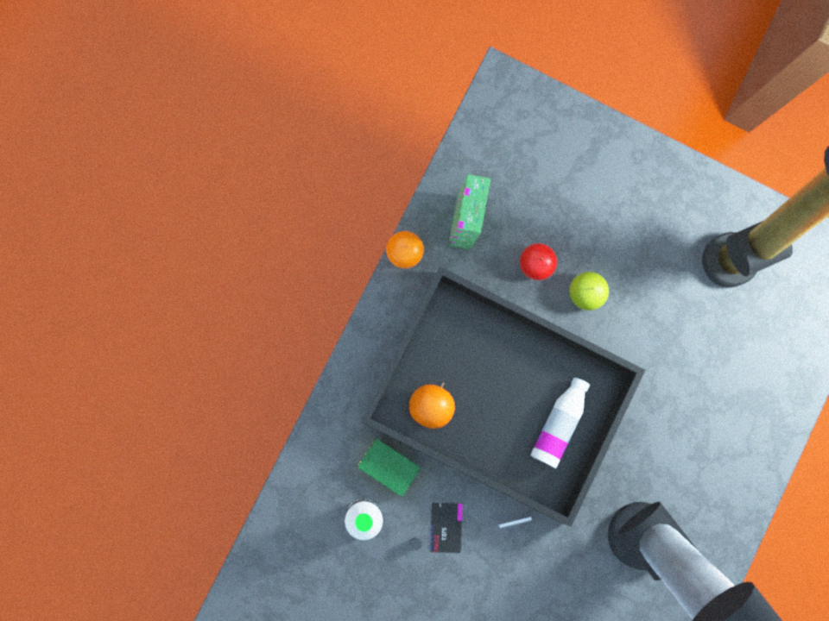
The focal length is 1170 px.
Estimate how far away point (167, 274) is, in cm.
276.4
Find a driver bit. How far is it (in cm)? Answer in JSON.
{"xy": [515, 522], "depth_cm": 206.1}
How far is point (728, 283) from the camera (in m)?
2.10
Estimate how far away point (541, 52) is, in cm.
287.0
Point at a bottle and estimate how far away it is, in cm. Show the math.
Location: (560, 424)
Opposite edges: (543, 461), (582, 380)
Size in the image = √((582 − 543)² + (461 − 380)²) = 90 px
Physical size ≈ 15.8 cm
Depth = focal length × physical size ÷ size in the image = 1170 × 15.8 ÷ 90 = 205.4 cm
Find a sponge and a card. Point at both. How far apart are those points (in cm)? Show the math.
Sponge: pixel (389, 467), depth ≈ 203.9 cm
Card: pixel (446, 528), depth ≈ 206.1 cm
Difference across the image ≈ 14.8 cm
Depth difference = 206.1 − 203.9 = 2.2 cm
Straight-line distance = √(difference across the image² + depth difference²) = √(14.8² + 2.2²) = 15.0 cm
